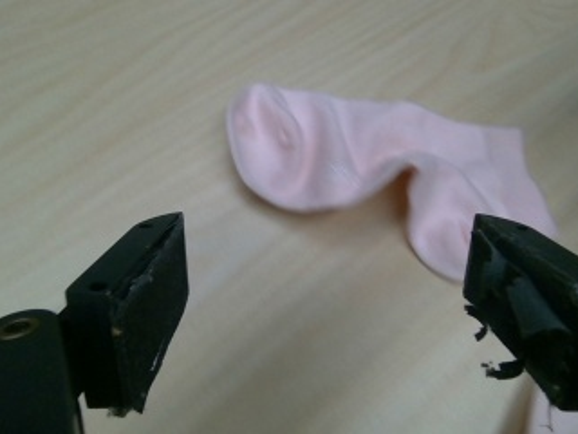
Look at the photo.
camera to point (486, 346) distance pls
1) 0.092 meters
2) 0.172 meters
2) 0.172 meters
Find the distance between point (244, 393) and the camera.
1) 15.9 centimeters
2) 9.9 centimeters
1) 15.9 centimeters
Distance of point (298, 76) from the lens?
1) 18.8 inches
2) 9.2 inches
2) 9.2 inches
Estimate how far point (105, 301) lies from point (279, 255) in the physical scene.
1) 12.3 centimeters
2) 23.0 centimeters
1) 12.3 centimeters
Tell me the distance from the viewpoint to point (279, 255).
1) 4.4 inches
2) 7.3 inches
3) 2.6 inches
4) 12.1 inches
2) 7.3 inches
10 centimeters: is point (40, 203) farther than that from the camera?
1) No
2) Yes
2) Yes
